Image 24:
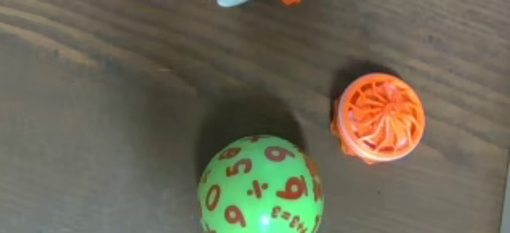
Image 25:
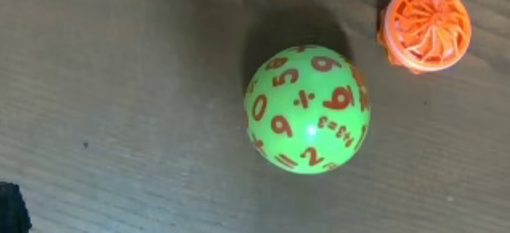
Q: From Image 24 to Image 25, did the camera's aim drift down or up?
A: Down
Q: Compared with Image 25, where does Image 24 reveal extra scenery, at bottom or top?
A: Top
